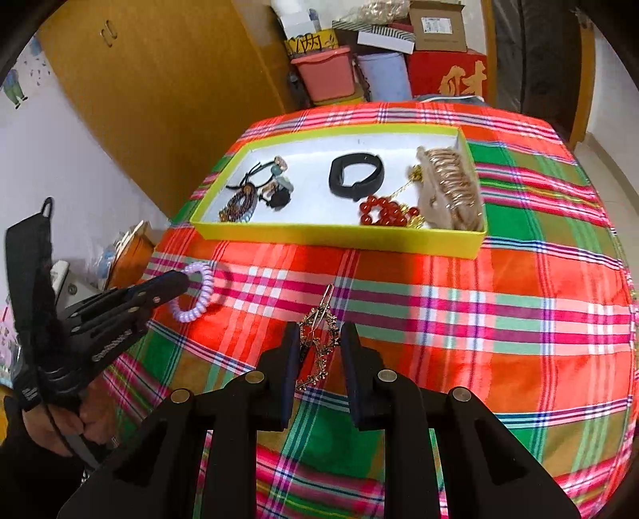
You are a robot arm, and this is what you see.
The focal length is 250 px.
(1) Could you estimate how far the point at (370, 110) is from the camera? A rough figure will do.
Solution: approx. 322 millimeters
(2) How far away does the point at (282, 371) sit from the point where this was shot? A rough figure will do.
Solution: approx. 82 millimeters
(3) Say the depth of the point at (408, 296). A rough figure will do.
Solution: approx. 164 millimeters
(4) Which is closest to the camera between the point at (368, 217) and the point at (280, 442)?
Solution: the point at (280, 442)
(5) Find the distance between the point at (394, 293) and the camera. A rough figure will do.
Solution: approx. 169 millimeters
(6) How far from the camera would you say the point at (305, 233) is? A rough figure will do.
Solution: approx. 196 millimeters
(7) how far away is the point at (280, 442) from the point at (394, 293)
A rough figure will do.
Solution: approx. 132 millimeters
(8) Say how far the point at (305, 233) is from the point at (282, 371). A rough figure will do.
Solution: approx. 132 millimeters
